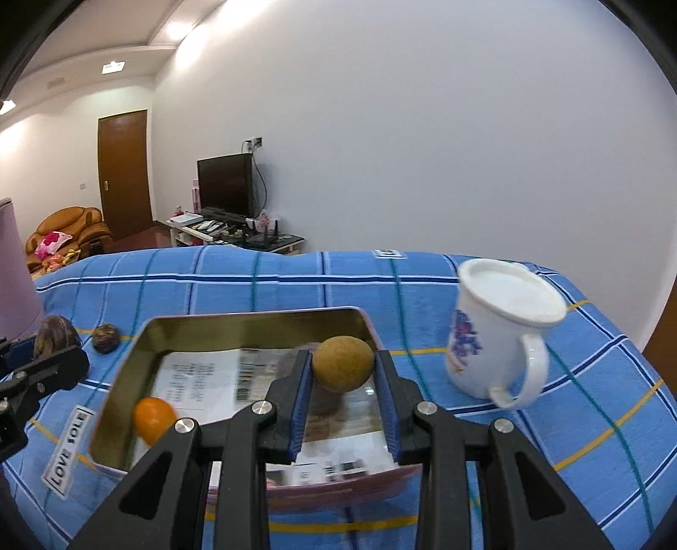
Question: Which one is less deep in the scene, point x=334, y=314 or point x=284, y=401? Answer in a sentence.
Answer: Out of point x=334, y=314 and point x=284, y=401, closest to the camera is point x=284, y=401.

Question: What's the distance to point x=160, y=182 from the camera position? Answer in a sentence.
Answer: From where the picture was taken, point x=160, y=182 is about 286.9 cm away.

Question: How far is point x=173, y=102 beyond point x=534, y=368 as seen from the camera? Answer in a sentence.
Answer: Point x=173, y=102 is farther from the camera than point x=534, y=368 by 194.7 cm.

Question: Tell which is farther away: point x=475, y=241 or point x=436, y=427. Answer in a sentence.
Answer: Given point x=475, y=241 and point x=436, y=427, the farther one from the lens is point x=475, y=241.

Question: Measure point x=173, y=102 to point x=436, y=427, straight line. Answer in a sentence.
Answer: The direct distance between point x=173, y=102 and point x=436, y=427 works out to 380.3 cm.

